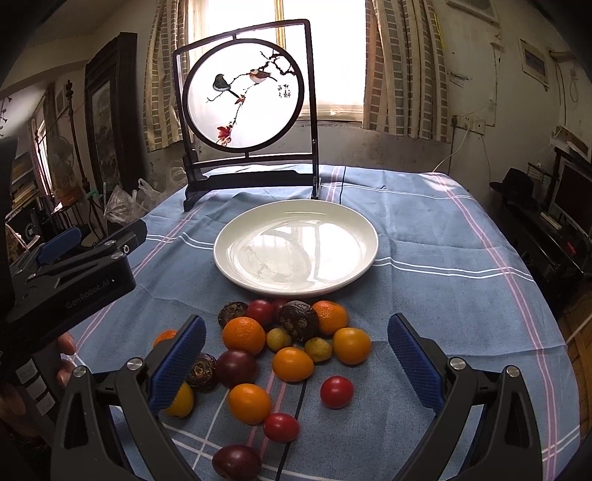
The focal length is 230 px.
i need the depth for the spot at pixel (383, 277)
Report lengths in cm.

about 30.8 cm

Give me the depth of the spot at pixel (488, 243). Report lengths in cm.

about 33.3 cm

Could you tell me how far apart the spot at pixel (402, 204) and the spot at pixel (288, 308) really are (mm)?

about 412 mm

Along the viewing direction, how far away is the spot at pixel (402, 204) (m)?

about 0.494 m

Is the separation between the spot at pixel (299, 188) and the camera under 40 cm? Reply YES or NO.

NO

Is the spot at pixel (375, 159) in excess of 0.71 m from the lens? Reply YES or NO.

YES

